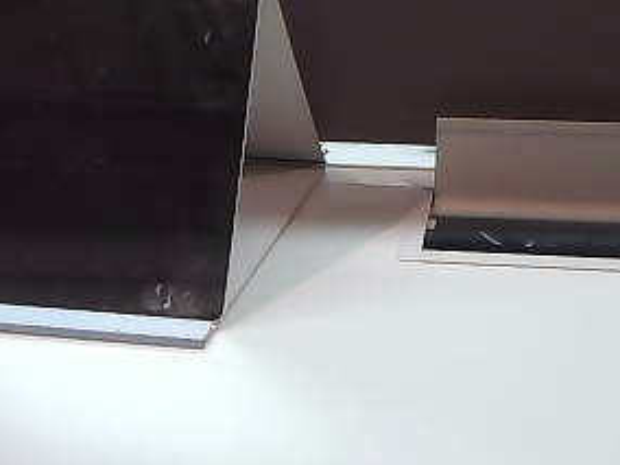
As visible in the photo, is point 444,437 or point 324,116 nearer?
point 444,437

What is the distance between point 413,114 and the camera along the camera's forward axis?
0.675m

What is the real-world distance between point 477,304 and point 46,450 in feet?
0.773

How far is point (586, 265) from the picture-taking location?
22.71 inches

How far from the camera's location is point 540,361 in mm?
480

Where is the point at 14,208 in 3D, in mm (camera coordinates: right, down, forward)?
(-159, -13, 554)

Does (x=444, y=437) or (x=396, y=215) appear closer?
(x=444, y=437)

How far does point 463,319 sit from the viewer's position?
1.713 ft

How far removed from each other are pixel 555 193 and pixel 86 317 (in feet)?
1.042

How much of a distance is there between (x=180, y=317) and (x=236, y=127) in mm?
106

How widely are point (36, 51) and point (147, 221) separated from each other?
118 millimetres

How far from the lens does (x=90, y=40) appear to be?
56.4 centimetres

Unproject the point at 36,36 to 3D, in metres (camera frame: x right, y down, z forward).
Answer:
(-0.151, -0.109, 0.570)

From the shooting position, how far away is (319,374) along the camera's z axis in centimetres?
48.0

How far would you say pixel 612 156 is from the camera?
25.29 inches

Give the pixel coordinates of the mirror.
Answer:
(79,110)

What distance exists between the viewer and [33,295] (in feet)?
1.769
